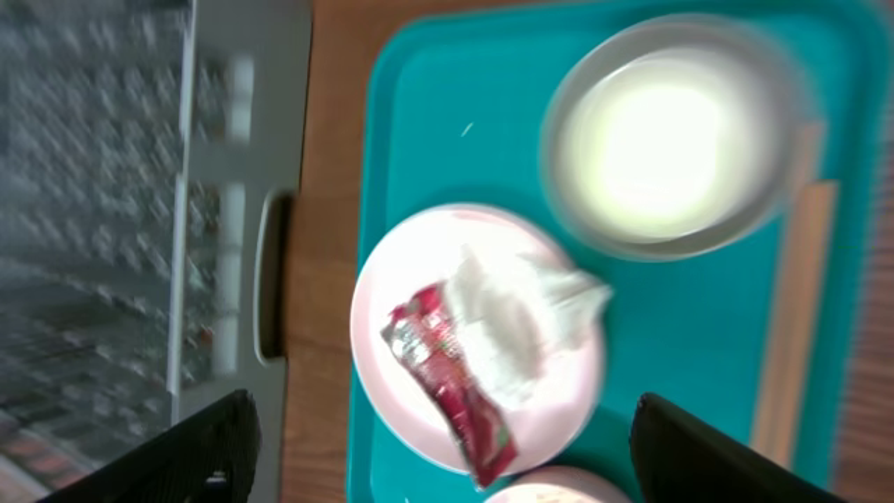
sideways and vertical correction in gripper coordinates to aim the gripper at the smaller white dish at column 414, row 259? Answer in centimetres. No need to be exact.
It's 2 centimetres to the left and 7 centimetres down in the gripper's frame.
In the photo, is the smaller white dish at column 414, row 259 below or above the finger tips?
In the photo, the smaller white dish at column 414, row 259 is above the finger tips.
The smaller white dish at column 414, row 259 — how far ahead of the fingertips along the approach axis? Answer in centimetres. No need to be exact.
23 centimetres.
